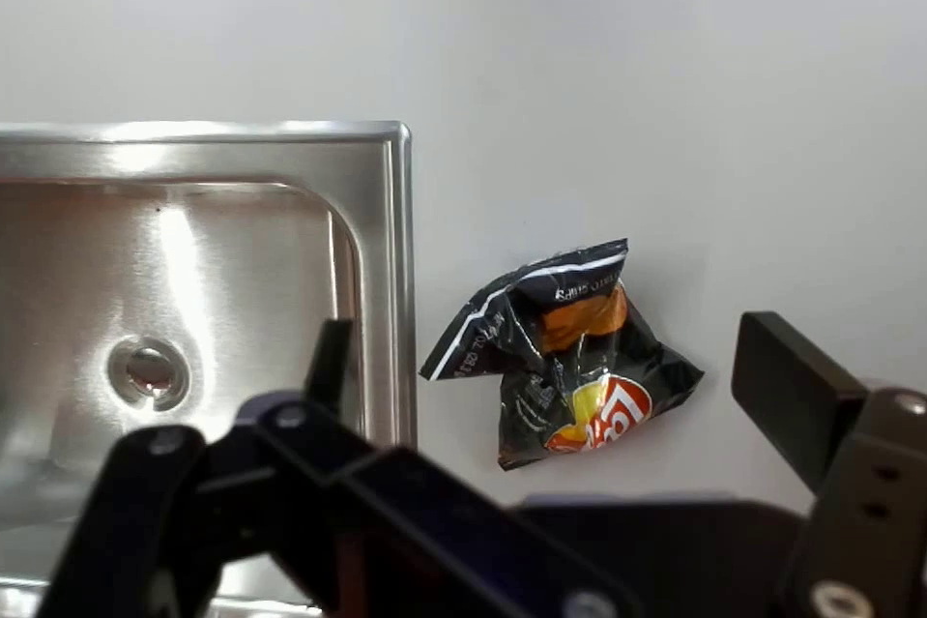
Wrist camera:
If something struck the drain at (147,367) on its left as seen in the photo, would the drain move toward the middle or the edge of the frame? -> the middle
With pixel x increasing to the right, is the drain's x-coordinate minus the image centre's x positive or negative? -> negative
